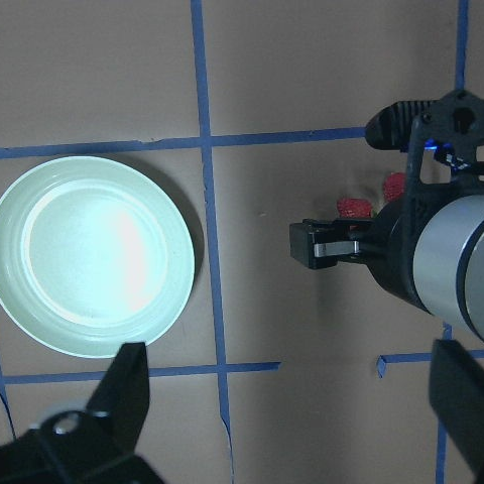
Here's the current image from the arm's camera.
**Question:** How long is a straight line from the fingertips to the plate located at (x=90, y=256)?
**Answer:** 0.355 meters

